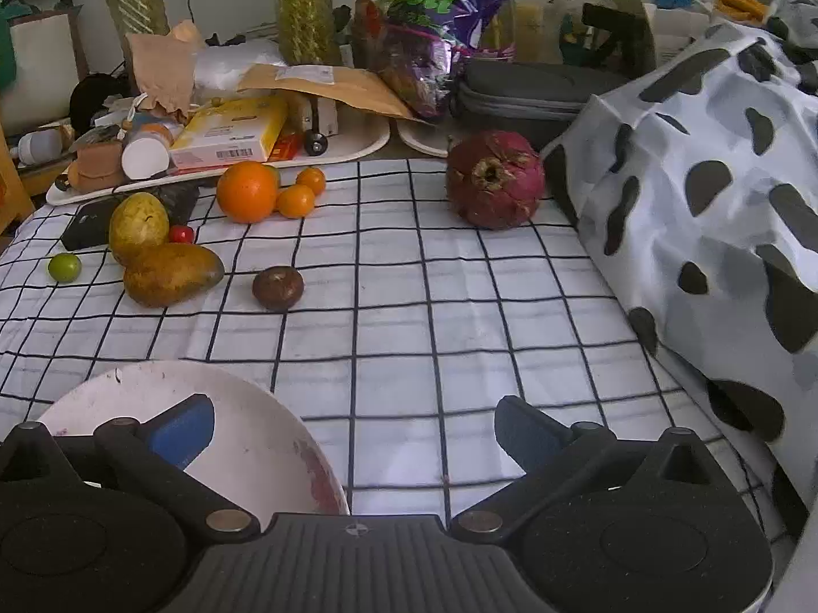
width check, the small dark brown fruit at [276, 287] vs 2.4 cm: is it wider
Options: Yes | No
Yes
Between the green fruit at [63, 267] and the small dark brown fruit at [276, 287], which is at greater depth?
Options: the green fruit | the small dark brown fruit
the green fruit
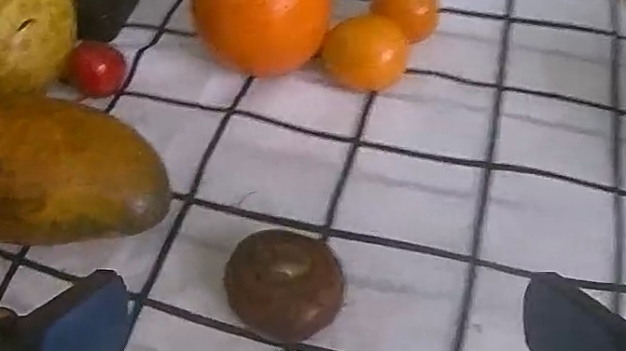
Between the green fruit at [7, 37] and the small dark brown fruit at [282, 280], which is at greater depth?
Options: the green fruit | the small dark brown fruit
the green fruit
